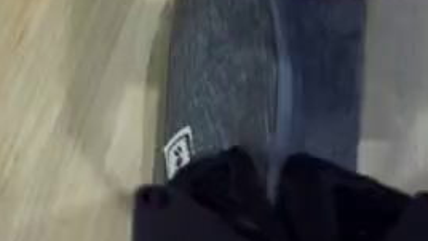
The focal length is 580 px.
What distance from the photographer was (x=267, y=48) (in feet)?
0.674

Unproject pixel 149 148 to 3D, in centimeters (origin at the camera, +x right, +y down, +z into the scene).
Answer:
(-3.2, 1.4, 28.9)

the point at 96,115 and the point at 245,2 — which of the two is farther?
the point at 96,115

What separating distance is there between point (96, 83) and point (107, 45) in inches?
1.05

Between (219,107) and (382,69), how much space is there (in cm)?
15.5

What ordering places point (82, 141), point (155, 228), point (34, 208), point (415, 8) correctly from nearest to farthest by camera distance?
point (155, 228), point (34, 208), point (82, 141), point (415, 8)

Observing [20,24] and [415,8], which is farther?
[415,8]

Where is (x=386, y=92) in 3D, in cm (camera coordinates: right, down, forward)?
(9.2, -1.6, 33.2)

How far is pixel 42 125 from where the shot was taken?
284 millimetres

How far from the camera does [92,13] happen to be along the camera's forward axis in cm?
32.7

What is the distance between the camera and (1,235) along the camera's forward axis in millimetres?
252

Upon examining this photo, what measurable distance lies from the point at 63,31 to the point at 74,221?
11.3 cm

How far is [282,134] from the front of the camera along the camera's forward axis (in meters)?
0.195

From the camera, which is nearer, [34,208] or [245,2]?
[245,2]

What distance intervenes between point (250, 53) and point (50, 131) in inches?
4.81

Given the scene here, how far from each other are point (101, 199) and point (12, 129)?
0.194 feet

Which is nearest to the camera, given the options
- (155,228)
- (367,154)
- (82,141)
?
(155,228)

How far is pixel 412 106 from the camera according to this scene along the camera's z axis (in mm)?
330

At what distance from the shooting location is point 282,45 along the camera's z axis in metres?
0.203

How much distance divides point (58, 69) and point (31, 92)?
0.020 metres

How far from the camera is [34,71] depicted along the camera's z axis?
30.1cm

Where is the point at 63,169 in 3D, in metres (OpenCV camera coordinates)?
(-0.073, 0.024, 0.274)

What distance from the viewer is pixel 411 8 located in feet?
1.208
